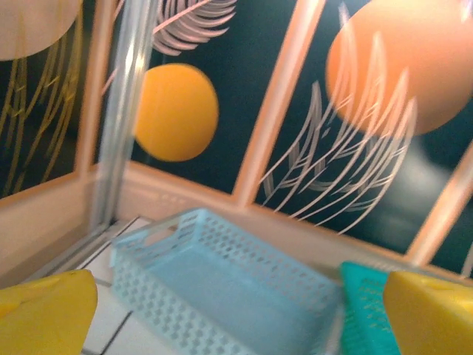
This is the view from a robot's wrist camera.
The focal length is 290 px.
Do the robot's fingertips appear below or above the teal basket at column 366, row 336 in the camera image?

In the camera image, the robot's fingertips are above the teal basket at column 366, row 336.

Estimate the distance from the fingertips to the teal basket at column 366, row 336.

Looks like 32.0 cm.

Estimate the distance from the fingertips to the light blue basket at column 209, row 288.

Looks like 40.4 cm.

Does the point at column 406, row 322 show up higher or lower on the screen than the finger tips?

The point at column 406, row 322 is lower in the picture.

